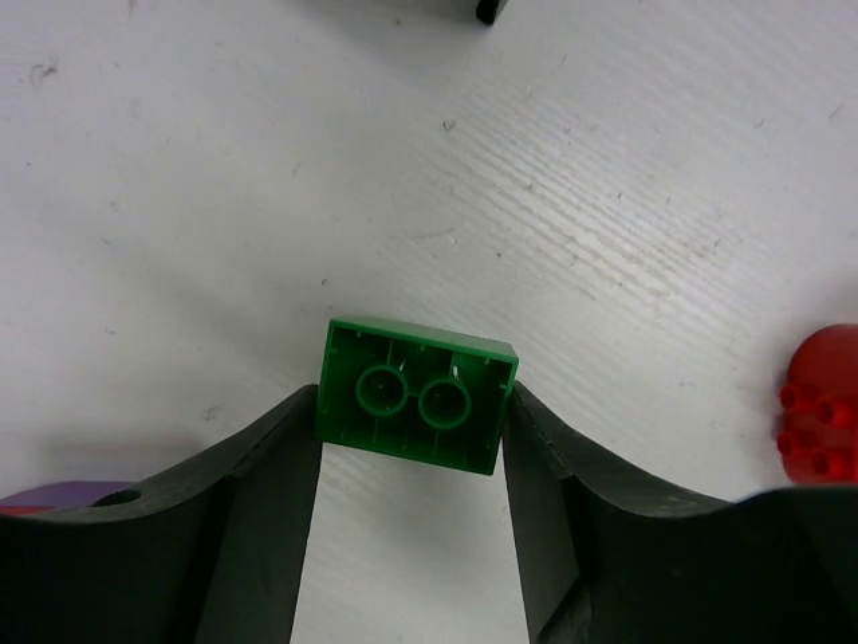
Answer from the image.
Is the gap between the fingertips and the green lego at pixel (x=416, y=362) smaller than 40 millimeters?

Yep

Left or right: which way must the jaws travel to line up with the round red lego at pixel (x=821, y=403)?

Right

